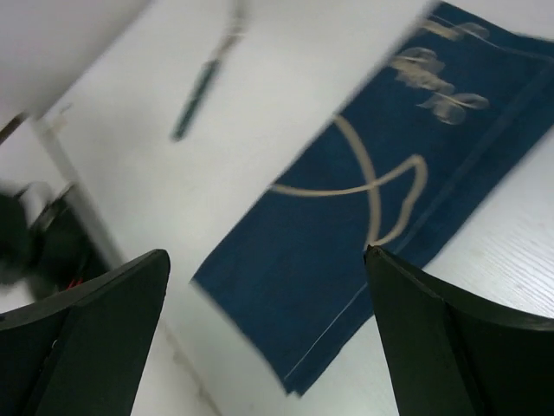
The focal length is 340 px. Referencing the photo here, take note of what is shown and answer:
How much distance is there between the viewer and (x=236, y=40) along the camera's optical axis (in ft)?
1.469

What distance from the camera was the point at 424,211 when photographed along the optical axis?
0.296 metres

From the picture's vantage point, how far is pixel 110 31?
55.8cm

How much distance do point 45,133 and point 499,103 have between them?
1.976 feet

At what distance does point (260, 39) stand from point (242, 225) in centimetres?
24.6

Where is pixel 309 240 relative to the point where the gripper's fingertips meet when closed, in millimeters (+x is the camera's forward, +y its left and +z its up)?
(173, -34, -9)

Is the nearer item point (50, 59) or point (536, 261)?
point (536, 261)

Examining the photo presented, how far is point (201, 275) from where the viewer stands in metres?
0.353

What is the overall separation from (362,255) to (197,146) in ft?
0.765

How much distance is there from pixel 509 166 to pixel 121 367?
31.3 centimetres

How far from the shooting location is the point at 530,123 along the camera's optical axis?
0.289 metres

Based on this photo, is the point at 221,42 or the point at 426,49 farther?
the point at 221,42

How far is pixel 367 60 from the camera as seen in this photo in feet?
1.206

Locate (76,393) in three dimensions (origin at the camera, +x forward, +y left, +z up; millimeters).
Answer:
(82, 49, -45)

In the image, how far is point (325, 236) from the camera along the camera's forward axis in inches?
12.53

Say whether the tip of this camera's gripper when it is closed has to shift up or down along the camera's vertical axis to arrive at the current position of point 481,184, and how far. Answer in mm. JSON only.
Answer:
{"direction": "up", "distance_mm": 41}

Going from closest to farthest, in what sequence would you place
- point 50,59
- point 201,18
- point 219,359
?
1. point 219,359
2. point 201,18
3. point 50,59

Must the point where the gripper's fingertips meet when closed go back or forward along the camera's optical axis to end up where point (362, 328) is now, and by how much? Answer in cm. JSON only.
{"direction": "forward", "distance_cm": 13.5}

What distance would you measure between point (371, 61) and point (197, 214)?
25.1 centimetres

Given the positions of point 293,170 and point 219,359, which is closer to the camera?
point 219,359

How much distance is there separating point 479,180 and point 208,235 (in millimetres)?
263

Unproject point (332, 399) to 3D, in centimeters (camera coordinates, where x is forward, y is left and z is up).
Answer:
(27.5, -4.4, -15.3)

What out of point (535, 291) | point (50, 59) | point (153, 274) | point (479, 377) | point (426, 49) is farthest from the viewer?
point (50, 59)

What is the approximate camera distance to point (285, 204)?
1.131ft

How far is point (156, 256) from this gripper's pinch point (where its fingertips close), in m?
0.046

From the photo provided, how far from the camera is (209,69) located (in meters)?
0.444

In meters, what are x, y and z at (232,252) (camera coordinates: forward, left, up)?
(0.348, 0.047, -0.043)
